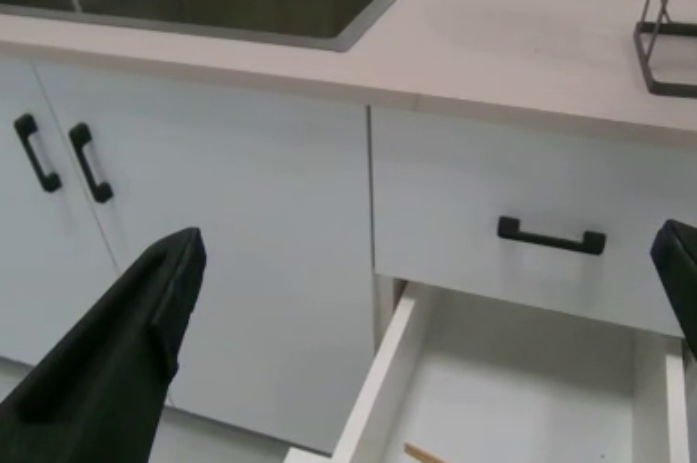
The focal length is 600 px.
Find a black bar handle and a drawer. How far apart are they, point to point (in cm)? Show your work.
Black bar handle: pixel (24, 125), depth ≈ 68.4 cm
Drawer: pixel (531, 391), depth ≈ 77.8 cm
Gap in the image plane ≈ 68.7 cm
Depth gap = 77.8 - 68.4 = 9.4 cm
Distance = √(gap in the image plane² + depth gap²) = √(68.7² + 9.4²) = 69.3 cm
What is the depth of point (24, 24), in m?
0.648
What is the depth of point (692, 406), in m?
0.684
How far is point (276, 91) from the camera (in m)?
0.569
